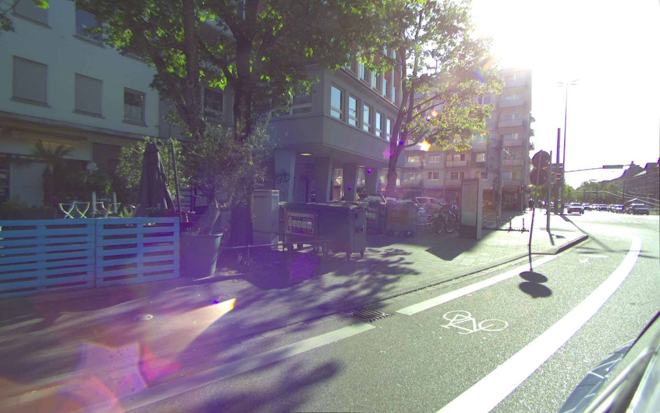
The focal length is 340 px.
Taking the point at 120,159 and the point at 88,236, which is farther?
the point at 120,159

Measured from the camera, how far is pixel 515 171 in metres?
51.0

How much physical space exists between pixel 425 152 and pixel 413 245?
49.4 metres

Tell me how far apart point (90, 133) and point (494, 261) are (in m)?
15.7

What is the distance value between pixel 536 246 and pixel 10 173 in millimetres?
18619

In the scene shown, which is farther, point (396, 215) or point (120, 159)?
point (396, 215)

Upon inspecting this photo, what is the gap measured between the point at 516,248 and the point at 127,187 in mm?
11138

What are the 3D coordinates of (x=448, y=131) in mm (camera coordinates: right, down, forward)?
(6142, -3425, 17025)

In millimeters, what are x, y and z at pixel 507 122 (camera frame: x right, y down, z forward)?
(26798, -11353, 50335)

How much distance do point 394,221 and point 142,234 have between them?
388 inches

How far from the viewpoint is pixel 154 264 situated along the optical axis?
6.89m

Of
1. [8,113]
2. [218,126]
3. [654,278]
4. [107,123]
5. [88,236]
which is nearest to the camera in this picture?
[88,236]

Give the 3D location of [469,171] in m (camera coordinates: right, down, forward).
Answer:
(22.77, -4.76, 54.22)

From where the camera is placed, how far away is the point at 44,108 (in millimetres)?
13147

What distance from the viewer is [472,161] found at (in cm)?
5354

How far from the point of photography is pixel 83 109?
1437cm

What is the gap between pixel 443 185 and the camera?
5568cm

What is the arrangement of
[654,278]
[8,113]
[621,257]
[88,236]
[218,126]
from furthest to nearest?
[8,113]
[621,257]
[654,278]
[218,126]
[88,236]

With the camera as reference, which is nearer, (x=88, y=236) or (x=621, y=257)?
(x=88, y=236)

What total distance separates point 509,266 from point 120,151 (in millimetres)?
9454

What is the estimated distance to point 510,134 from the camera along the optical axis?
51549mm

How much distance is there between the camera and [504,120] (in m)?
50.5

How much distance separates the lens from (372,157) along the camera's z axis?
23225 millimetres
